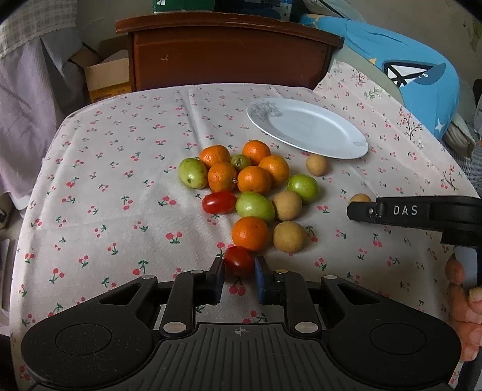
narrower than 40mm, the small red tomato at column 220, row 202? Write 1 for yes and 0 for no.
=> 1
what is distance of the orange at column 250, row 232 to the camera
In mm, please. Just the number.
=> 172
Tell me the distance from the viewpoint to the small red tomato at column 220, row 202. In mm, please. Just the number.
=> 201
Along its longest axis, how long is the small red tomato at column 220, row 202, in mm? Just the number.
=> 32
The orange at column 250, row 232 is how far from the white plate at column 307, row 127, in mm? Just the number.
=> 250
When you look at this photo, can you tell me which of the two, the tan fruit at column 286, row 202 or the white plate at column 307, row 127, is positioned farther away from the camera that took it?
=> white plate
